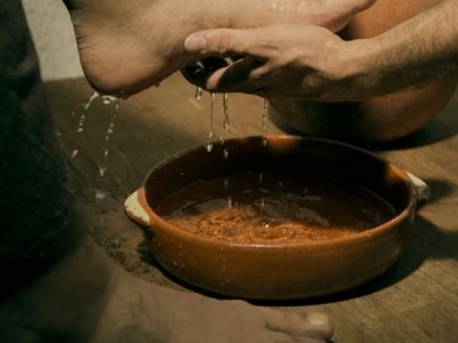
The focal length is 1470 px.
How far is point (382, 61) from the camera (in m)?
1.197
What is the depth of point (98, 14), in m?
1.271
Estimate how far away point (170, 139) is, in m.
1.544
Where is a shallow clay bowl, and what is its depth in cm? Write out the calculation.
Position in the image: (271, 255)
Edges: (134, 221), (413, 219)
Span in pixels = √((413 - 134)² + (221 - 219)²) = 279 px
Real span ≈ 23.0 cm
Distance = focal length · real span / span in pixels = 1470 · 23.0 / 279 = 121.2 cm
